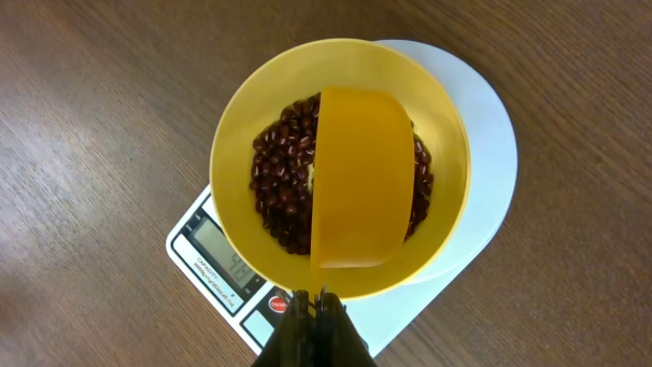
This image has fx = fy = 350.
Question: Range to the beans at (282,187)? Roughly is fine. Write numbers in words.
Answer: One hundred ninety millimetres

Question: What's the distance from my viewpoint to the spot at pixel (425,326)? Roughly is fine. Write numbers in words.
Answer: Two hundred twenty-seven millimetres

Question: What's the camera-distance offset of the spot at pixel (80,135) beyond the bowl at (232,123)? Roughly is fine. Write numbers in words.
Answer: One hundred five millimetres

Question: Check: the scale at (486,128) nearer than 400 millimetres to camera?
Answer: Yep

